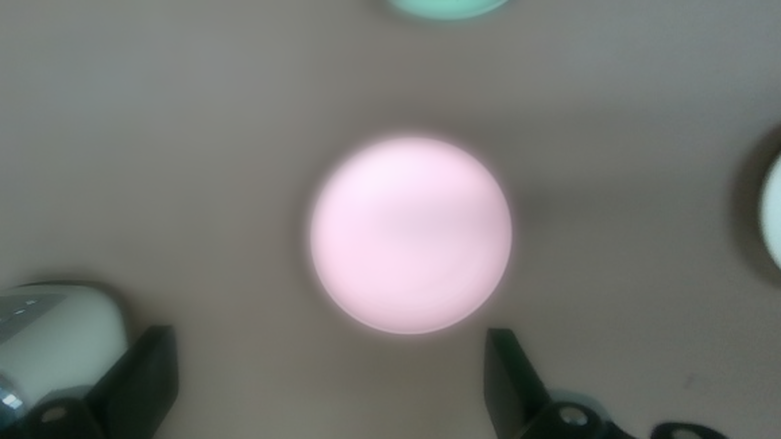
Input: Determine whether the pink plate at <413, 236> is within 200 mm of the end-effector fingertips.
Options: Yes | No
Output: No
